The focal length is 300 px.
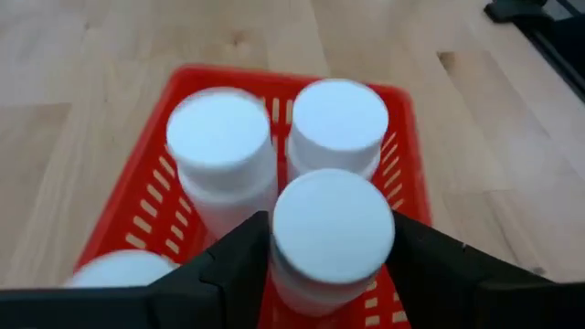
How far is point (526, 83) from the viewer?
0.21 metres

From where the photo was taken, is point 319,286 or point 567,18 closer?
point 319,286

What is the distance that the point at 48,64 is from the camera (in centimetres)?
20.2

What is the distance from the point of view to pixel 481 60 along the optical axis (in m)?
0.22

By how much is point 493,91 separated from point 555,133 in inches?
1.76

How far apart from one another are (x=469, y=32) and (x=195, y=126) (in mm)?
242

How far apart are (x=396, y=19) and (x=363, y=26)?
0.100 ft

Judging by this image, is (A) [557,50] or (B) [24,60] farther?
(A) [557,50]

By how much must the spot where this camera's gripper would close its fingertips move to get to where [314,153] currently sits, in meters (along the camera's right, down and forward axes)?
(-0.004, -0.023, -0.019)

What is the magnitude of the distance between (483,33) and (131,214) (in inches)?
10.84

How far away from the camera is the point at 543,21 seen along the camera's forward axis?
24.6 centimetres

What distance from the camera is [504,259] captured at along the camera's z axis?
142 mm

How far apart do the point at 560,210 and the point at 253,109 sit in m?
0.17

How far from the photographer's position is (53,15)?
229 mm

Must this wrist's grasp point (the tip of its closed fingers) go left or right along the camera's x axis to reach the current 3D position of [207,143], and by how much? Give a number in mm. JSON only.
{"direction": "left", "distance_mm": 36}

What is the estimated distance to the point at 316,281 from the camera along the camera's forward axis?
0.07 m

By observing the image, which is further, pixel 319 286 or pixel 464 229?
pixel 464 229

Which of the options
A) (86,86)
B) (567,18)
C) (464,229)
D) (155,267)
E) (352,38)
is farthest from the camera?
(567,18)

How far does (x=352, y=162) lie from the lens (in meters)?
0.09

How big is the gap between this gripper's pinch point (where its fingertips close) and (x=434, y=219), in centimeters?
7.5

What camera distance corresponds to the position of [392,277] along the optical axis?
3.73 inches

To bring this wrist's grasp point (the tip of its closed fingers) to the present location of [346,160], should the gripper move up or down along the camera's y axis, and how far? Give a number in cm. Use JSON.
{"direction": "up", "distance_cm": 2.1}

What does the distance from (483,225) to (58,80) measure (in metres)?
0.27

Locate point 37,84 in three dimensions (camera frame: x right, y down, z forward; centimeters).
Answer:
(-16.9, -5.4, 19.3)

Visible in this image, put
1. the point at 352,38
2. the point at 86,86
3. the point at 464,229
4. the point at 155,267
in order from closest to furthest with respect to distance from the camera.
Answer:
the point at 155,267 → the point at 464,229 → the point at 86,86 → the point at 352,38

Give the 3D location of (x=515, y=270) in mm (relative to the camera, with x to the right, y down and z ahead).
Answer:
(46, 22, 61)

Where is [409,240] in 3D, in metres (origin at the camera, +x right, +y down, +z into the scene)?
(0.032, 0.020, 0.082)
